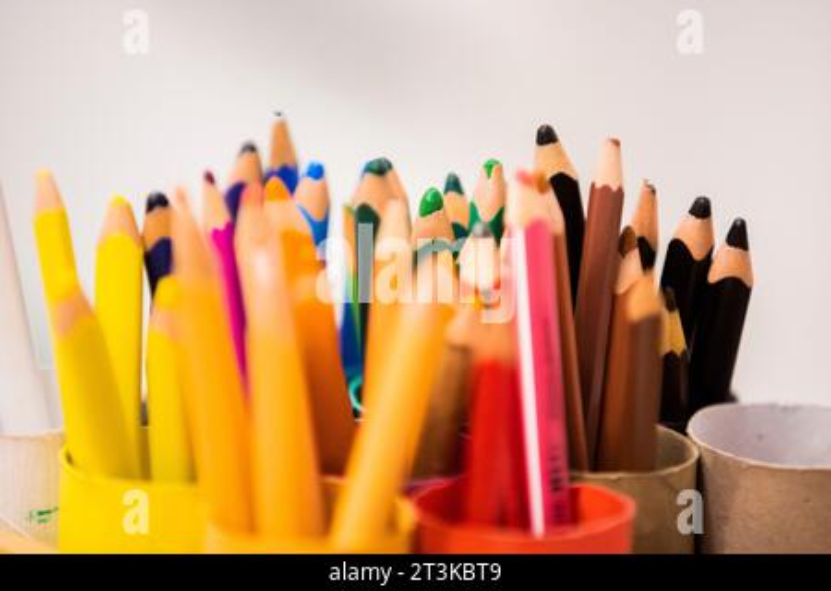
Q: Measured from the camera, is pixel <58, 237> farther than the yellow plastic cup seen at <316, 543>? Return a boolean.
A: True
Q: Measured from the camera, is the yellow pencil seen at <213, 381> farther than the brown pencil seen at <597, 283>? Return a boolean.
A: False
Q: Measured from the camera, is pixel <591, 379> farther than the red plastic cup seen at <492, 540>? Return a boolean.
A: True
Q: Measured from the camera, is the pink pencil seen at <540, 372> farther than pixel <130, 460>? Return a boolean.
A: False
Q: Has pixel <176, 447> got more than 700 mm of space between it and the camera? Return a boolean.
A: False
